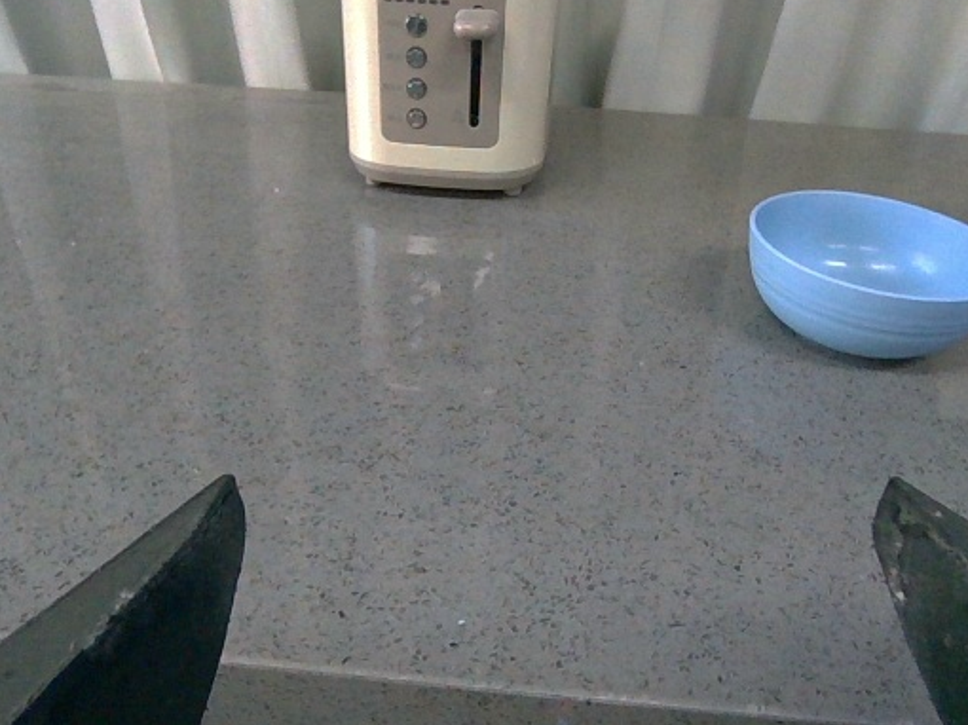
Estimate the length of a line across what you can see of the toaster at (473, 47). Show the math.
Physical span ≈ 14.1 cm
Endpoints: (345, 39), (551, 53)
Span in the image = √((551 - 345)² + (53 - 39)²) = 206 px
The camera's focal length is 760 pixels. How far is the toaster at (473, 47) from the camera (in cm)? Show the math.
Depth = focal length × physical span / span in the image = 760 × 14.1 / 206 = 52.0 cm
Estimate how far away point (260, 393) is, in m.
0.357
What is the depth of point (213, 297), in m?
0.436
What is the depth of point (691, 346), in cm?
40.6
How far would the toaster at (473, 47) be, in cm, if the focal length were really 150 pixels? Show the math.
Depth = focal length × physical span / span in the image = 150 × 14.1 / 206 = 10.3 cm
